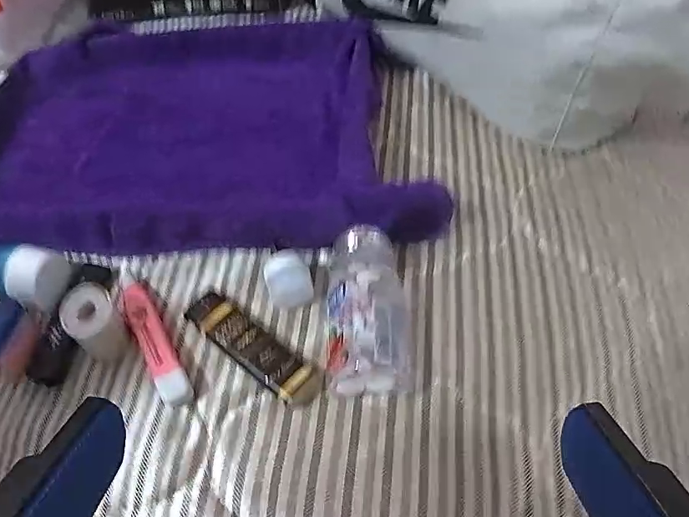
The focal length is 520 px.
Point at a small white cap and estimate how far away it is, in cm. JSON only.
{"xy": [289, 278], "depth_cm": 26.0}
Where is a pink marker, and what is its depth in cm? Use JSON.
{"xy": [145, 323], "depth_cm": 25.4}
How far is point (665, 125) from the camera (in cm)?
35.3
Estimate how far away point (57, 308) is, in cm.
26.0
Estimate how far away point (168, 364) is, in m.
0.240
